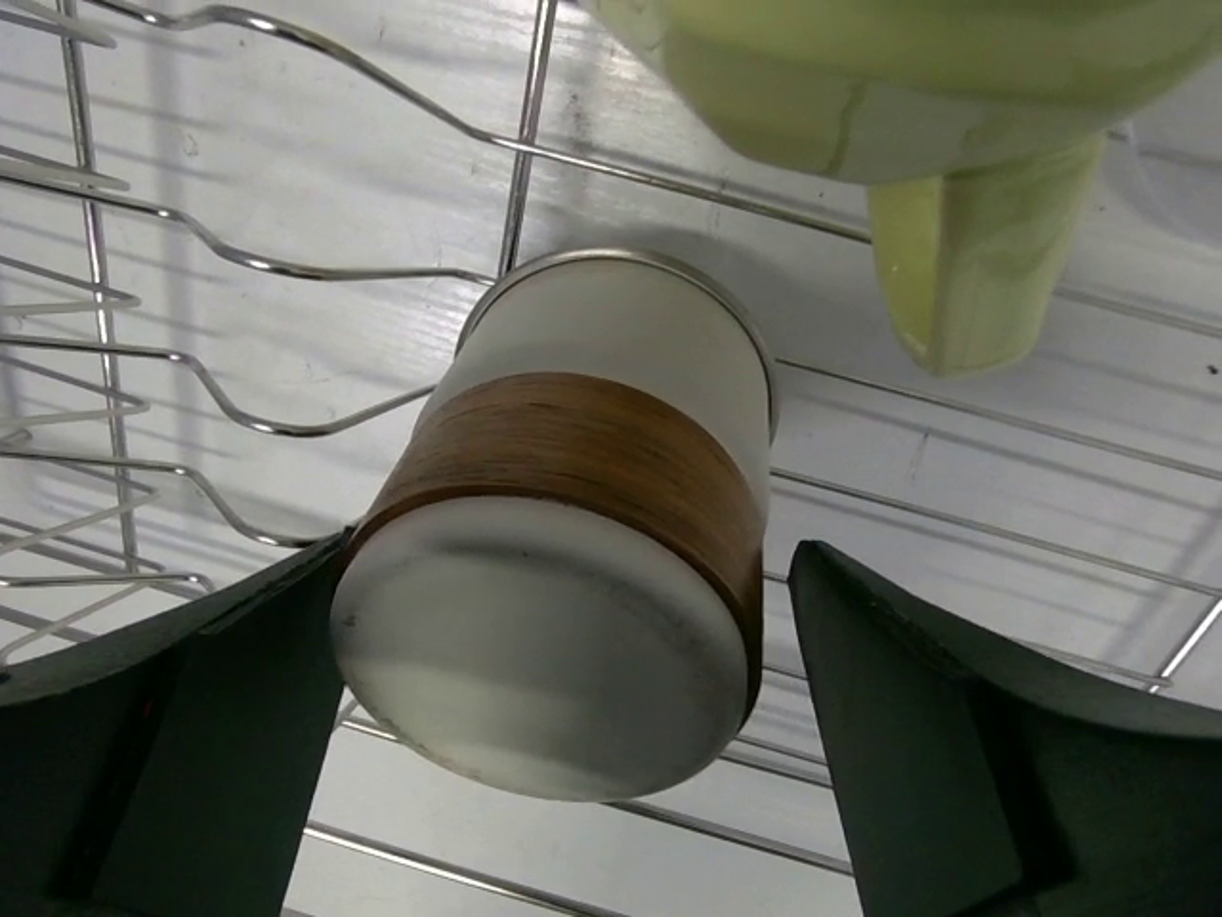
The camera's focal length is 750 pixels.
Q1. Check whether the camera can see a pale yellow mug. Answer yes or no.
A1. yes

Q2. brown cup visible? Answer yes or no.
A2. yes

